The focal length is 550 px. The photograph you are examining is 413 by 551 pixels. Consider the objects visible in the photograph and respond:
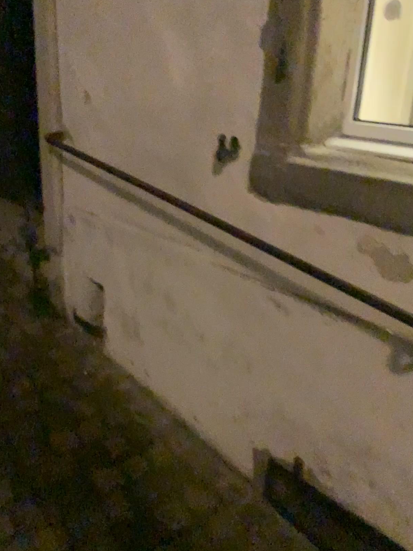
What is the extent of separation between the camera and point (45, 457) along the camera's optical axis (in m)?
1.67

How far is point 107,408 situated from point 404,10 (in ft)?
5.41

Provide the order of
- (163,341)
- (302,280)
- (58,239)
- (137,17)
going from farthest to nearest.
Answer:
(58,239)
(163,341)
(137,17)
(302,280)

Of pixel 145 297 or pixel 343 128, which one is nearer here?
pixel 343 128

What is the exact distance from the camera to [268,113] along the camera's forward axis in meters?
1.42

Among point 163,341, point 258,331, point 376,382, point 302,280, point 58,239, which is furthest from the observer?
point 58,239

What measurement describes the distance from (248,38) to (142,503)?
4.25ft

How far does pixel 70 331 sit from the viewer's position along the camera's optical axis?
229cm

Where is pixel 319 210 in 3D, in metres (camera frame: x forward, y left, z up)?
(1.34, -0.28, 0.16)

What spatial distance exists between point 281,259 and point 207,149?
0.41 metres

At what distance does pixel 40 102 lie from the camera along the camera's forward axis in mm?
2209

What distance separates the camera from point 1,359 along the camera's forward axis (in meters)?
2.06

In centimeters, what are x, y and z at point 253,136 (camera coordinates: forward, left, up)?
(145, -12, 37)

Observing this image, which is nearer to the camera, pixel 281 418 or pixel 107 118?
pixel 281 418

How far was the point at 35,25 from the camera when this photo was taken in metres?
2.15

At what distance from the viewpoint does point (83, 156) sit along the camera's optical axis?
2068 millimetres

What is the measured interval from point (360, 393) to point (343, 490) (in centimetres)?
29

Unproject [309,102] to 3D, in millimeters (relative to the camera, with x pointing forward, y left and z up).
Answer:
(1347, -252, 422)

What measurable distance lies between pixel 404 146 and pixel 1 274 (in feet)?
5.80

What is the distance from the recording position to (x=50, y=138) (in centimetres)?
218

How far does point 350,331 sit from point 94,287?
3.79ft

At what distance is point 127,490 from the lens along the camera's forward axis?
1601 mm

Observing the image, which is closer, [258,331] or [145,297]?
[258,331]
